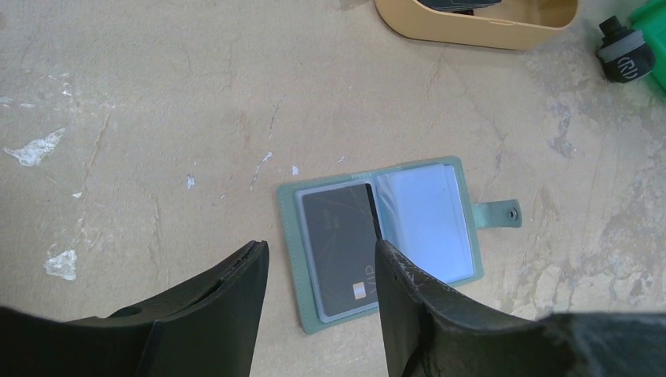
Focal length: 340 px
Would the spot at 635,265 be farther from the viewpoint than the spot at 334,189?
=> yes
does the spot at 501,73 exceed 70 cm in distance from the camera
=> no
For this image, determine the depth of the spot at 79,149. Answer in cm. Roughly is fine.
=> 20 cm
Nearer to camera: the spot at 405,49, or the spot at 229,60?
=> the spot at 229,60
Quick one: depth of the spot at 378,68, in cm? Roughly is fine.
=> 28 cm
